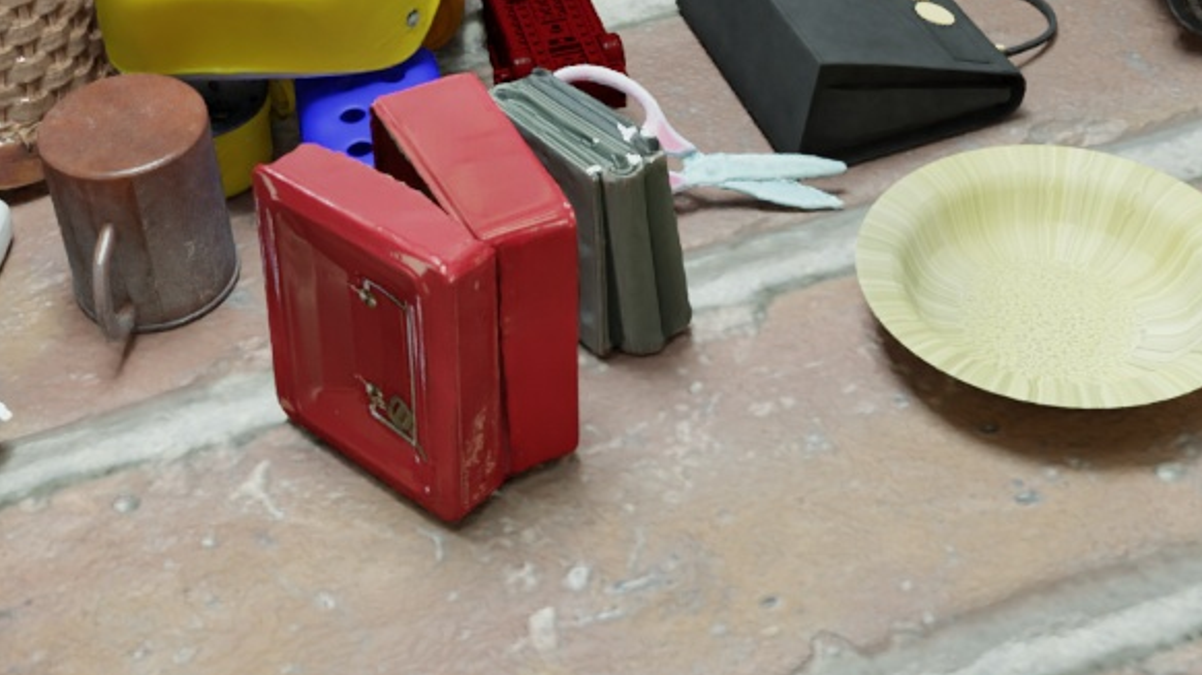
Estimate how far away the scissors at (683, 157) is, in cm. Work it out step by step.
Edges: (556, 69), (824, 177)
True size across the view: about 15.2 cm
Size in the image = sqrt((824 - 556)^2 + (177 - 69)^2) = 289 px
Focal length: about 1900 px
Depth = focal length * true size / size in the image = 1900 * 15.2 / 289 = 99.9 cm
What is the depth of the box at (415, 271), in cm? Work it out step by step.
Edges: (443, 77), (446, 522)
True size across the view: about 20.4 cm
Size in the image = sqrt((446 - 443)^2 + (522 - 77)^2) = 445 px
Depth = focal length * true size / size in the image = 1900 * 20.4 / 445 = 87.1 cm
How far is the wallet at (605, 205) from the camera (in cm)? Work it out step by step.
Edges: (545, 69), (647, 356)
True size across the view: about 14.7 cm
Size in the image = sqrt((647 - 545)^2 + (356 - 69)^2) = 305 px
Depth = focal length * true size / size in the image = 1900 * 14.7 / 305 = 91.6 cm
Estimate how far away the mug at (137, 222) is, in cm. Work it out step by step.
Edges: (109, 76), (171, 328)
True size across the view: about 13.2 cm
Size in the image = sqrt((171 - 109)^2 + (328 - 76)^2) = 260 px
Depth = focal length * true size / size in the image = 1900 * 13.2 / 260 = 96.5 cm
